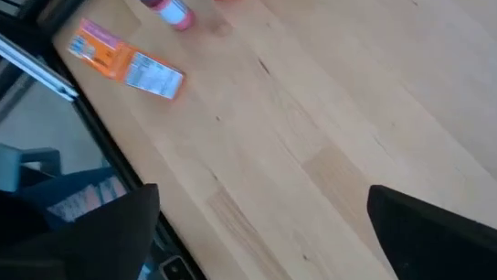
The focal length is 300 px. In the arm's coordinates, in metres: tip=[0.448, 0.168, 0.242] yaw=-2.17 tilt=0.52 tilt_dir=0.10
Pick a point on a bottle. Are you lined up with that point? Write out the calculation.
Bottle: pixel (160, 6)
Where the gripper would land: (323, 170)
Error right in the image ≈ -0.178 m
Error up in the image ≈ 0.192 m
Image right, in the arm's axes = (cos(yaw), sin(yaw)) = (cos(-2.17), sin(-2.17)) = (-0.564, -0.826)
Image up, in the arm's axes = (-sin(yaw), cos(yaw)) = (0.826, -0.564)
Move = error right × image right + error up × image up = -0.178 × (-0.564, -0.826) + 0.192 × (0.826, -0.564) = (0.259, 0.039) m
Goal = tip + move = (0.448, 0.168) + (0.259, 0.039) = (0.707, 0.207) m
Length of the move = √(0.259² + 0.039²) = 0.262 m
Lined up (within 0.02 m)? 0.262 ≥ 0.02, so no
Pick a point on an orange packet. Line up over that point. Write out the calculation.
Orange packet: pixel (130, 59)
Where the gripper would land: (323, 170)
Error right in the image ≈ -0.180 m
Error up in the image ≈ 0.113 m
Image right, in the arm's axes = (cos(yaw), sin(yaw)) = (cos(-2.17), sin(-2.17)) = (-0.564, -0.826)
Image up, in the arm's axes = (-sin(yaw), cos(yaw)) = (0.826, -0.564)
Move = error right × image right + error up × image up = -0.180 × (-0.564, -0.826) + 0.113 × (0.826, -0.564) = (0.195, 0.085) m
Goal = tip + move = (0.448, 0.168) + (0.195, 0.085) = (0.643, 0.253) m
Length of the move = √(0.195² + 0.085²) = 0.213 m
Lined up to begin with (within 0.02 m)? 0.213 ≥ 0.02, so no
